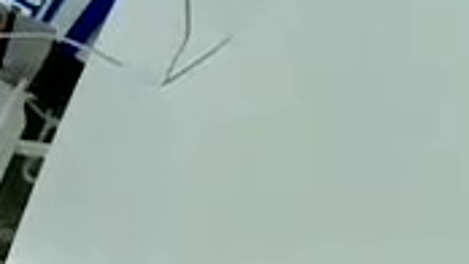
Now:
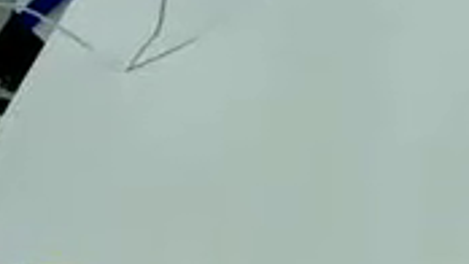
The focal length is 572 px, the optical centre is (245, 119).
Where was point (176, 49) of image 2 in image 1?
[206, 57]
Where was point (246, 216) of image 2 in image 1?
[291, 228]
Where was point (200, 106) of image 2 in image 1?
[235, 114]
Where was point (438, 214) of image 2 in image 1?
out of view
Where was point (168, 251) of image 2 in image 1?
out of view
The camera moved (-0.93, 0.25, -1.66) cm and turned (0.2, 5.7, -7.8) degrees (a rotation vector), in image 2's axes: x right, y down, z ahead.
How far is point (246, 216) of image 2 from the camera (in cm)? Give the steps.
In image 1: (291, 228)
Lens distortion: small
Corrected for the turn = (291, 228) rotated by (-0.2, -5.7, 7.8) degrees = (219, 231)
Shift in x = 219 - 246 = -27 px
Pixels from centre = 219 - 245 = -26 px
Depth = (focal length * move right - pixels from centre * move ahead) / shift = (572 * (-0.93) - (-26) * (-1.66)) / (-27) = (-531.96 - 43.16) / (-27) = -575.12 / (-27) = 21.3 cm
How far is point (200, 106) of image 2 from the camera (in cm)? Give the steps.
In image 1: (235, 114)
Lens distortion: small
Corrected for the turn = (235, 114) rotated by (-0.2, -5.7, 7.8) degrees = (179, 111)
Shift in x = 179 - 200 = -21 px
Pixels from centre = 179 - 245 = -66 px
Depth = (focal length * move right - pixels from centre * move ahead) / shift = (572 * (-0.93) - (-66) * (-1.66)) / (-21) = (-531.96 - 109.56) / (-21) = -641.52 / (-21) = 30.5 cm
